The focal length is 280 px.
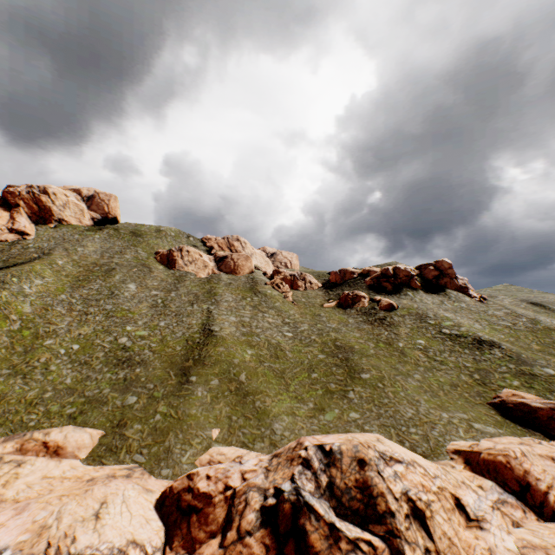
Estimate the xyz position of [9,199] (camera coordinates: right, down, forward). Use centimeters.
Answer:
(-6698, -1937, 6925)

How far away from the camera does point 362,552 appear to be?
13008mm

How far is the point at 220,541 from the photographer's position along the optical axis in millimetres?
14203

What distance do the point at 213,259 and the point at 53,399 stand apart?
4755 cm

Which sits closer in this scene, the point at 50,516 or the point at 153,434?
the point at 50,516

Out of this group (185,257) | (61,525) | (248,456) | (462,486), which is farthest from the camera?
(185,257)

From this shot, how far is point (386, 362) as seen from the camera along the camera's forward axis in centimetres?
3788

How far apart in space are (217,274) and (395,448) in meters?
56.4

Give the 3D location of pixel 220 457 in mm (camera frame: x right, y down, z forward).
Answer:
(-4730, 14985, 23109)

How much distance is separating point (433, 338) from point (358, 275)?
27.9m

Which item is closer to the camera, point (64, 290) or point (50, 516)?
point (50, 516)

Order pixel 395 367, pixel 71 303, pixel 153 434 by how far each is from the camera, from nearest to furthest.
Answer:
1. pixel 153 434
2. pixel 395 367
3. pixel 71 303

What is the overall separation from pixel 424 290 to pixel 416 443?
41373 mm

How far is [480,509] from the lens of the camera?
58.3 feet

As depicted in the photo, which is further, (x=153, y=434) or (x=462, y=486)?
(x=153, y=434)

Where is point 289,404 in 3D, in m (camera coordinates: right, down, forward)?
(1.26, 13.63, 29.77)

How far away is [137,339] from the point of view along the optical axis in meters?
40.5

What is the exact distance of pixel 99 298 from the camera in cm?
4919

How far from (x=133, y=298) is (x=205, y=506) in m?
43.2

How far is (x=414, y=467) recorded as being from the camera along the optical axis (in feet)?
56.8

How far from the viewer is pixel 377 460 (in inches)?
656

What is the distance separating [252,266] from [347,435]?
56228mm

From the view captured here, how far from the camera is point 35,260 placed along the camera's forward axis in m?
56.2
